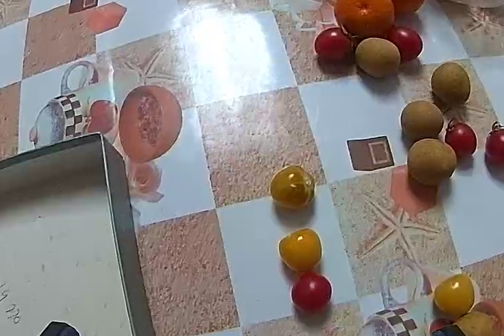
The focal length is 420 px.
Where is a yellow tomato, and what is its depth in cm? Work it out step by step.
Pixel: (302, 250)
Edges: (280, 257), (321, 244)
Size in the image = sqrt((321 - 280)**2 + (257 - 244)**2) = 43 px
True size ~ 2.1 cm
Depth = focal length * true size / size in the image = 420 * 2.1 / 43 = 20.5 cm
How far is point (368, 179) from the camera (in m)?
0.227
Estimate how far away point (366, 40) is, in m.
0.231
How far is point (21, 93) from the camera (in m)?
0.260
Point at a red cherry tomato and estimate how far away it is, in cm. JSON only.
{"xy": [309, 289], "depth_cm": 19.8}
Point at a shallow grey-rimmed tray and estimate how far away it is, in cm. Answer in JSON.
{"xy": [21, 244], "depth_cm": 22.4}
